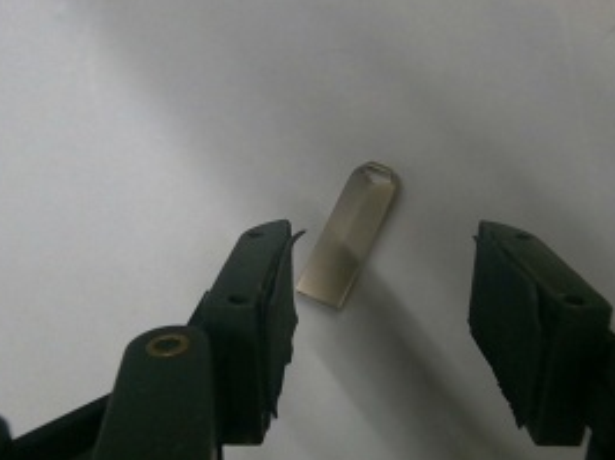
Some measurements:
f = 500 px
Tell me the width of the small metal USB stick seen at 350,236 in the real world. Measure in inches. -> approx. 0.5 inches
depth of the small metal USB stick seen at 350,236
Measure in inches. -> approx. 4.9 inches
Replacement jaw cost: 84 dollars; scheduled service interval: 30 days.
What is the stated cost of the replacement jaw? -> The stated cost of the replacement jaw is 84 dollars.
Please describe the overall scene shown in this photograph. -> A dark gripper with two jaws is open at the lower part of the view, above a plain, pale surface. A slim metallic item rests on that surface between the jaws. Soft shadows extend across the otherwise empty background.
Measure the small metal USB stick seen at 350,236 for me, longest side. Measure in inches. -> approx. 1.5 inches
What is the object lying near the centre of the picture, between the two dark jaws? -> It is a flat, metallic object that resembles a small USB stick.
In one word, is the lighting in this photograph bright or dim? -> Dim
